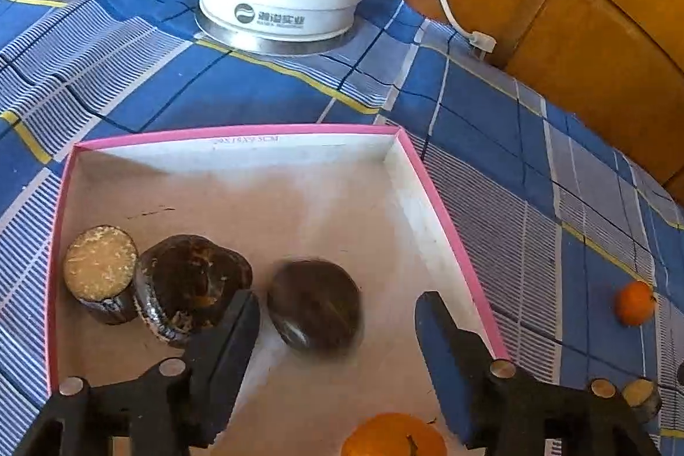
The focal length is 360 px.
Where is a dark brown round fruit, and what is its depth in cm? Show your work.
Position in the image: (314, 301)
Opposite edges: (267, 306), (360, 306)
Size in pixels = 360 - 267 = 93 px
Actual size ≈ 3.9 cm
Distance = focal length · actual size / size in pixels = 360 · 3.9 / 93 = 15.1 cm
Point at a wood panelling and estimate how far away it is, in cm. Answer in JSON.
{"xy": [579, 56], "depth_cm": 35.7}
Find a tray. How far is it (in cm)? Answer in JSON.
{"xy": [346, 195], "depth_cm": 20.5}
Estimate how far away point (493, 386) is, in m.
0.067
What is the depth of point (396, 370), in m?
0.156
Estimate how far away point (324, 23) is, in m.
0.269
